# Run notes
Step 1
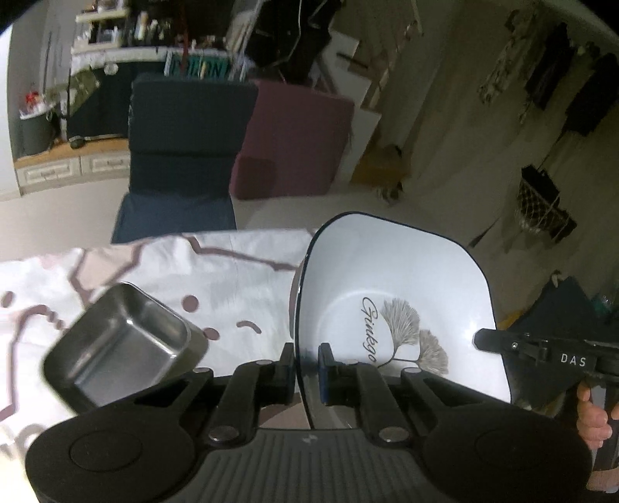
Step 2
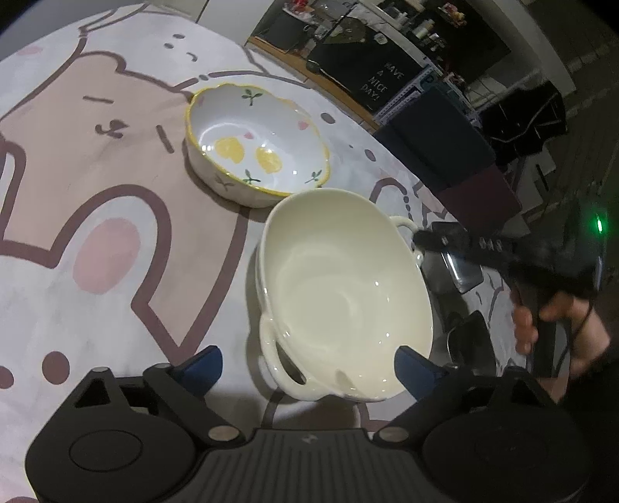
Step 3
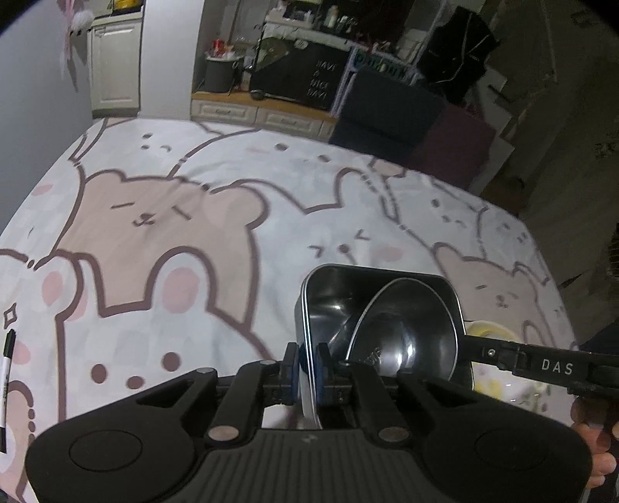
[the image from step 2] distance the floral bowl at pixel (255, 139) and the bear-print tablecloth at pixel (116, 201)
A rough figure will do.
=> Somewhere around 16 cm.
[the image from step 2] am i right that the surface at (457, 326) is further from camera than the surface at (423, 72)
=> no
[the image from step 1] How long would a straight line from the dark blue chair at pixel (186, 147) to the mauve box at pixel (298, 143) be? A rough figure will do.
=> Around 104 cm.
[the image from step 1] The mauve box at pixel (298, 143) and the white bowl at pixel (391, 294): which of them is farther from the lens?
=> Farther: the mauve box
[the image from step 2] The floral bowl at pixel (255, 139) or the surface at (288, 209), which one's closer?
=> The surface at (288, 209).
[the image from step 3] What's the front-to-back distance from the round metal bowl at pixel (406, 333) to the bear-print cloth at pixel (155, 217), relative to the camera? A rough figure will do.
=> It's 16 cm farther away.
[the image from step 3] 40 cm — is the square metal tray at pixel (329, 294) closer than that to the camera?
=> yes
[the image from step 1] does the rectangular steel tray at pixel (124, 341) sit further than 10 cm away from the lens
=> yes
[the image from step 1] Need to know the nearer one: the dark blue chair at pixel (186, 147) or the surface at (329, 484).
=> The surface at (329, 484) is closer.
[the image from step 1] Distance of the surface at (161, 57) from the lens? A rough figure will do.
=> 107 cm.
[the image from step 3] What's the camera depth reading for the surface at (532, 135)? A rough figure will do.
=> Somewhere near 196 cm.
